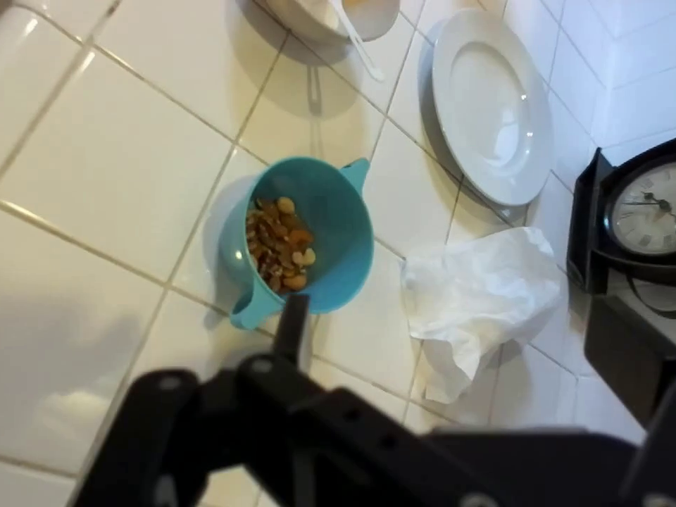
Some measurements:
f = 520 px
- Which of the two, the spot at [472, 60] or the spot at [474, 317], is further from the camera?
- Probably the spot at [472, 60].
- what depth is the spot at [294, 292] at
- 35.5 cm.
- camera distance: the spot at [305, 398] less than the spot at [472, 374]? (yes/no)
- yes
